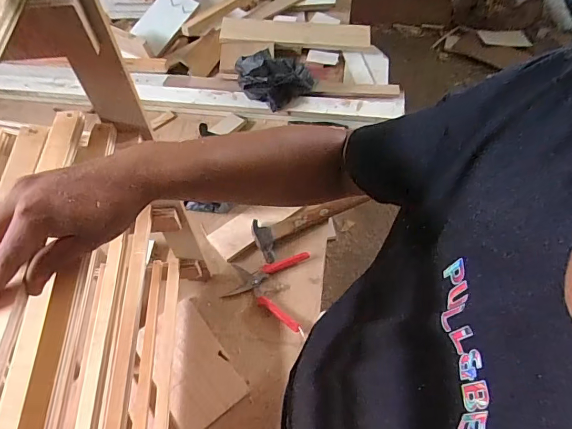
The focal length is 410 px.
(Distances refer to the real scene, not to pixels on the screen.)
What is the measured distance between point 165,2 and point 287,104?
505 mm

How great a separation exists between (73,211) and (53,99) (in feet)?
3.055

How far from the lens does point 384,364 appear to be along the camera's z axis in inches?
14.44

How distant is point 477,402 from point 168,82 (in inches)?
40.65

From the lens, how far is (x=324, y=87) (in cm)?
105.2

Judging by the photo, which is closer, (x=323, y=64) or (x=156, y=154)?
(x=156, y=154)

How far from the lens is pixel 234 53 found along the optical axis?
3.667 ft

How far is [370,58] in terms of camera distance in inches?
46.15

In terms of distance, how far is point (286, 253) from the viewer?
2.723 ft

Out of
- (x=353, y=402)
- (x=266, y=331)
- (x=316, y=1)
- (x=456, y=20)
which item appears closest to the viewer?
(x=353, y=402)

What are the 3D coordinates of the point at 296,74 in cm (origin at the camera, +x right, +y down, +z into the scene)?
(2.6, -34.0, 99.7)

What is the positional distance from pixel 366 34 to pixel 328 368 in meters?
1.005

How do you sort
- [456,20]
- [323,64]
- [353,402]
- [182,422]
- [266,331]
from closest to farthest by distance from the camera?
1. [353,402]
2. [182,422]
3. [266,331]
4. [323,64]
5. [456,20]

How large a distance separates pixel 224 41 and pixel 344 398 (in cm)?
101.5

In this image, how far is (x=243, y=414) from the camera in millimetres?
687

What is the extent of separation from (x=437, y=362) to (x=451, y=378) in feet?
0.062

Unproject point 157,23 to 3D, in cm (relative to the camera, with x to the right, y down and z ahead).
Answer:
(-37.8, -56.2, 121.0)

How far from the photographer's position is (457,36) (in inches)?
98.52

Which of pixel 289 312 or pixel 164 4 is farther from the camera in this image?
pixel 164 4

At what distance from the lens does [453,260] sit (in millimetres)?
301

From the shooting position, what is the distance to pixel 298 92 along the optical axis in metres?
1.012

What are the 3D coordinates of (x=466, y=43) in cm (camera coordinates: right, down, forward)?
(107.0, -101.7, 244.2)

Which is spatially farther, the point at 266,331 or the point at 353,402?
the point at 266,331
